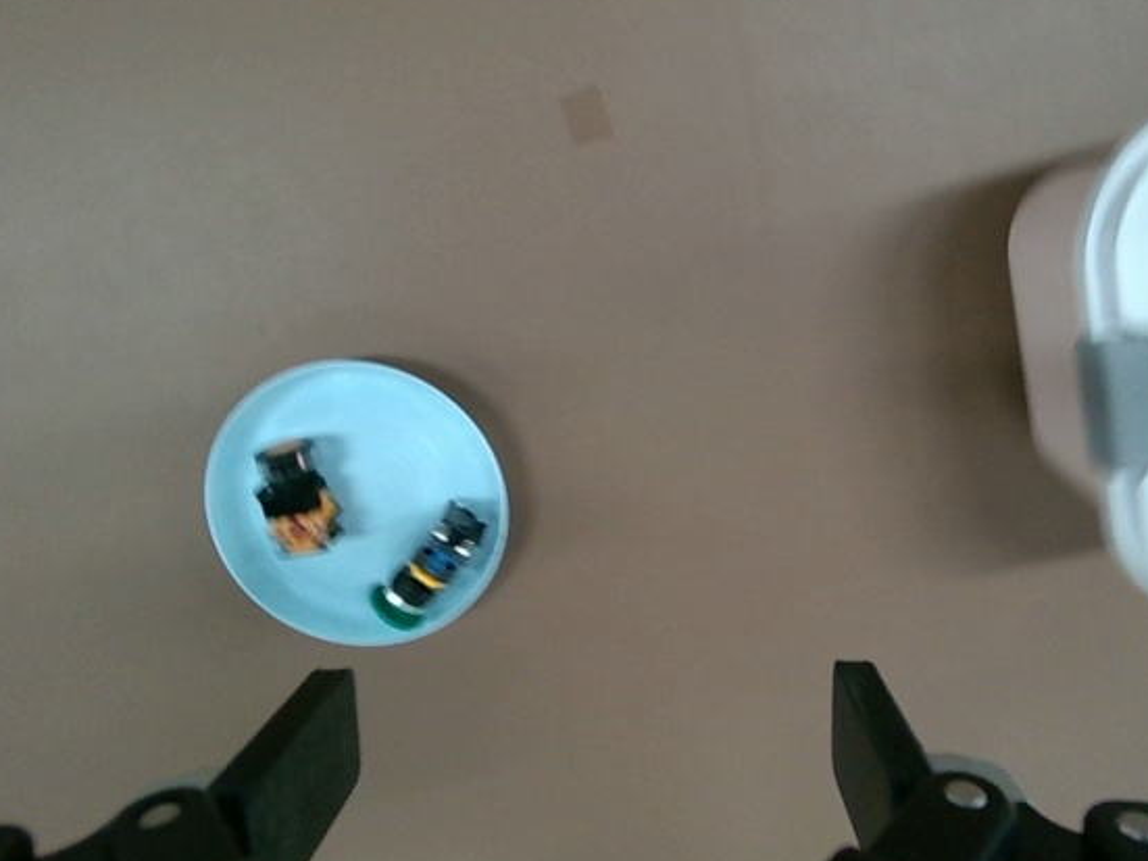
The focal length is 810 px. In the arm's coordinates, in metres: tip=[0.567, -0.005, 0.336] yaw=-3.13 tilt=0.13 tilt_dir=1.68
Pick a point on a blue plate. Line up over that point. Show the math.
Blue plate: at (401, 451)
Where the gripper would land: (626, 361)
Error right in the image ≈ -0.143 m
Error up in the image ≈ -0.053 m
Image right, in the arm's axes = (cos(yaw), sin(yaw)) = (cos(-3.13), sin(-3.13)) = (-1.000, -0.012)
Image up, in the arm's axes = (-sin(yaw), cos(yaw)) = (0.012, -1.000)
Move = error right × image right + error up × image up = -0.143 × (-1.000, -0.012) + (-0.053) × (0.012, -1.000) = (0.142, 0.055) m
New position = tip + move = (0.567, -0.005) + (0.142, 0.055) = (0.709, 0.050) m
Distance to move = √(0.142² + 0.055²) = 0.152 m
Lined up to begin with (within 0.02 m)? 0.152 ≥ 0.02, so no
